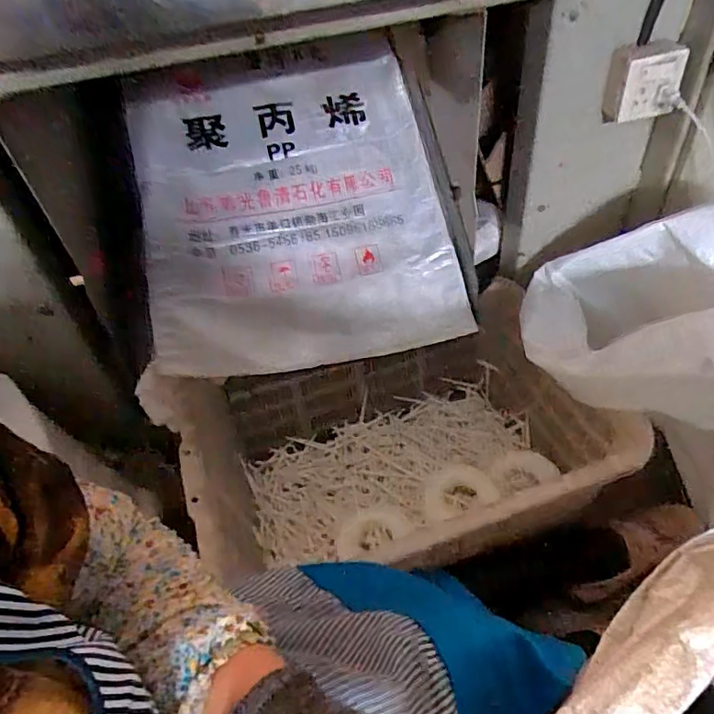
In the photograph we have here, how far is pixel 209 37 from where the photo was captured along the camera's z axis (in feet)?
1.893

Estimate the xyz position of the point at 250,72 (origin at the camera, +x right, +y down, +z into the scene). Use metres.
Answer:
(-0.207, -0.550, 1.033)

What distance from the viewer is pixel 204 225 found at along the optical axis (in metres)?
1.001

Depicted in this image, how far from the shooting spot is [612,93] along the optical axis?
0.783 meters

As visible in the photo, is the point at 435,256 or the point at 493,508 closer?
the point at 493,508

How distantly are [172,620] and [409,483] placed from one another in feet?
2.339

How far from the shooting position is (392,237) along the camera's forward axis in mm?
1024

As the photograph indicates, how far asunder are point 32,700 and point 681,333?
719 millimetres

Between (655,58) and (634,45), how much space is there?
4.0 cm

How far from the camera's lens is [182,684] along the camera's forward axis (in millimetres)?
303

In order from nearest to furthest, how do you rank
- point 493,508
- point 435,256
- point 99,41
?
1. point 99,41
2. point 493,508
3. point 435,256

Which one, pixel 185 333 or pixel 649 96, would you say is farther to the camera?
pixel 185 333

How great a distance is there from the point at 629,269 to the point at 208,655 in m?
0.798

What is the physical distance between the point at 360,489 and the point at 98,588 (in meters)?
0.707

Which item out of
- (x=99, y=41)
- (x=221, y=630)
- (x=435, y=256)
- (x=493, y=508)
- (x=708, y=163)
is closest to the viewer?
(x=221, y=630)

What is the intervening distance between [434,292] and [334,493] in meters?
0.429

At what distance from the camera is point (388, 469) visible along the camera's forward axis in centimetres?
105.2

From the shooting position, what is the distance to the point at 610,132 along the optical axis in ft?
2.726

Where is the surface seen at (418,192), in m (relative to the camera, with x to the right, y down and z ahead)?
(0.117, -0.317, 1.026)

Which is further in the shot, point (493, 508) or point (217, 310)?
point (217, 310)

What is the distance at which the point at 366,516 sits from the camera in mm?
934

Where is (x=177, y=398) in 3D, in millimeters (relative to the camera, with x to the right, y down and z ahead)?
(-315, 73, 937)

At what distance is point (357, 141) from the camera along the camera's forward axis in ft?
3.523
